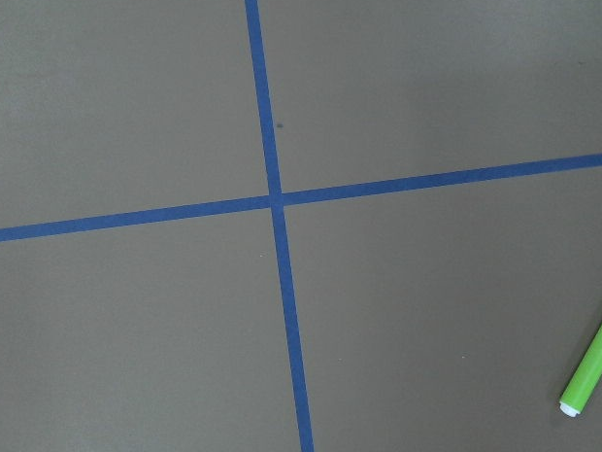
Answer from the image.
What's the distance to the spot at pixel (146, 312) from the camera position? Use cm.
35.6 cm or so.
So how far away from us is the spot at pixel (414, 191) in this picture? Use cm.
Looks like 36.2 cm.
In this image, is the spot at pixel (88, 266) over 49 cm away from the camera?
Nope
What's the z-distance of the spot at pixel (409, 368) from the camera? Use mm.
The camera is 356 mm from the spot at pixel (409, 368).
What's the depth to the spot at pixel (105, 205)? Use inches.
About 14.1 in.
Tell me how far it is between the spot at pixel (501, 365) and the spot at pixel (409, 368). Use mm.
Straight line: 73 mm.
